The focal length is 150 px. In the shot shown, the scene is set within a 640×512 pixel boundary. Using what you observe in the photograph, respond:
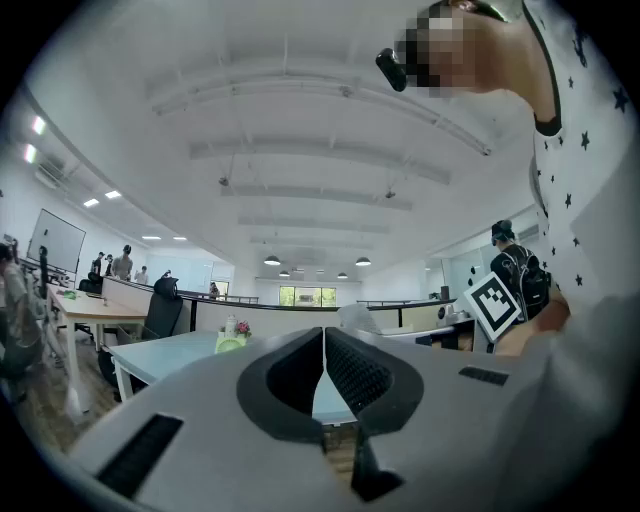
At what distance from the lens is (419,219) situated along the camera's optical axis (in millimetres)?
3950

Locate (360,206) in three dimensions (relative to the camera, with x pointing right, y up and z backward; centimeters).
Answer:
(114.5, 141.5, -418.5)

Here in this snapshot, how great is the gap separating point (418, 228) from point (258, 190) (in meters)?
4.627

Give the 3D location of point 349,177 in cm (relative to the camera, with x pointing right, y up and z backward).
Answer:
(66.0, 180.0, -323.5)

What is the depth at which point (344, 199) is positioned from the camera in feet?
12.565

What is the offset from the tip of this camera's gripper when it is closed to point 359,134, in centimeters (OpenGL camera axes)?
(65.3, 212.6, -203.4)

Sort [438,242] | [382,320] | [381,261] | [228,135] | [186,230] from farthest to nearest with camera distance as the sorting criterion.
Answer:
[381,261], [438,242], [186,230], [228,135], [382,320]

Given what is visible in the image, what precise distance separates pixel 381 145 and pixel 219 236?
176.98 inches

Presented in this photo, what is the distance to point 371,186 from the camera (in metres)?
3.453

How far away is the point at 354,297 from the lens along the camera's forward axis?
6244mm

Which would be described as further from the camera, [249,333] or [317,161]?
[317,161]

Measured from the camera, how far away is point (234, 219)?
14.816ft

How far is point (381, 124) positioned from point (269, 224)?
13.720ft

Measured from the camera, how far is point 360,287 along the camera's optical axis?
6399 mm

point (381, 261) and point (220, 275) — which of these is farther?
point (381, 261)

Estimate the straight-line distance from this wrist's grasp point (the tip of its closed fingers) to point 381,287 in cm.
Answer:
605.1

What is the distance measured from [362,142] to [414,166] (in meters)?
1.242

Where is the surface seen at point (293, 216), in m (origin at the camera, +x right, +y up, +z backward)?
(-0.895, 1.273, -4.816)

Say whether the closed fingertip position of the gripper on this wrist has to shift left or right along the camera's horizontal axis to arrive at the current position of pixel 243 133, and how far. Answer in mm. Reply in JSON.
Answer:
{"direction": "left", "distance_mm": 1341}

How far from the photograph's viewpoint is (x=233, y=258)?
477.1 cm

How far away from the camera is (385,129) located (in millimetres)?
1983

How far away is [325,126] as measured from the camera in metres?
2.036

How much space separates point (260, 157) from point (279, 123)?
912mm

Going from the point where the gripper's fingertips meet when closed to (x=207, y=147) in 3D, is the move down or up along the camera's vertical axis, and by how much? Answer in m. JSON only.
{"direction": "up", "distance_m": 2.141}

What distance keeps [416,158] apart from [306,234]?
13.743 ft

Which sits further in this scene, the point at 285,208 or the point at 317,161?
the point at 285,208

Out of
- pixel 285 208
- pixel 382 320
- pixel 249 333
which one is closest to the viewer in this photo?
pixel 249 333
